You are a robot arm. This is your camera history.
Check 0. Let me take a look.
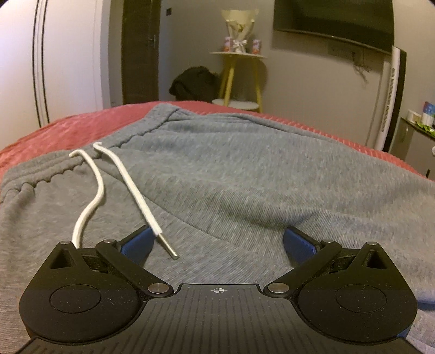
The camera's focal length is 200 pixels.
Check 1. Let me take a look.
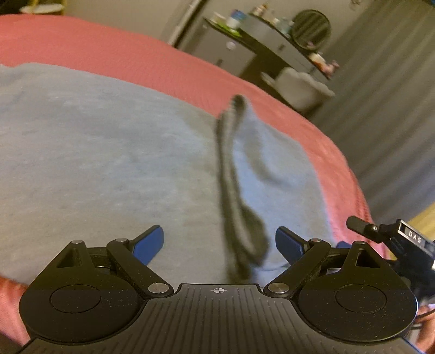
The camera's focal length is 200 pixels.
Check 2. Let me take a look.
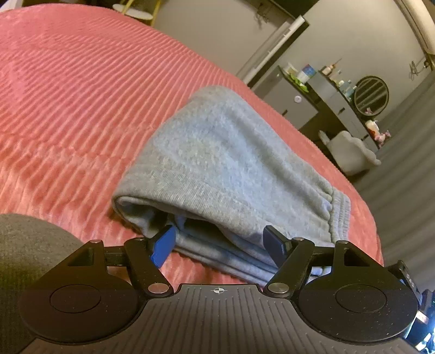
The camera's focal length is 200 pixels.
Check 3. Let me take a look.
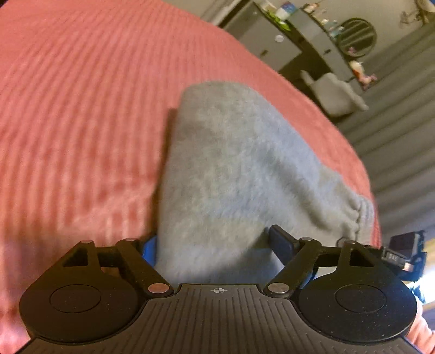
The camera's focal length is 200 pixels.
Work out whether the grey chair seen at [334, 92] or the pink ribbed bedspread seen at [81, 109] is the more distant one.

the grey chair

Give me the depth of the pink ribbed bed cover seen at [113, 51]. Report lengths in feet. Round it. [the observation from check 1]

~1 foot

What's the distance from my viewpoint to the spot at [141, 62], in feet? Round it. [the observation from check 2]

~1 foot

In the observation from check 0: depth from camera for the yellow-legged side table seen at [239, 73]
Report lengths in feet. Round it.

~5 feet

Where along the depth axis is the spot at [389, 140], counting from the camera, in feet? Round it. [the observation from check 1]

~3 feet

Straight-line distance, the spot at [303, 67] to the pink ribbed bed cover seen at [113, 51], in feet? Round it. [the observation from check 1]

~5 feet

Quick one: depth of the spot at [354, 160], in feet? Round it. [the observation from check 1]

~4 feet

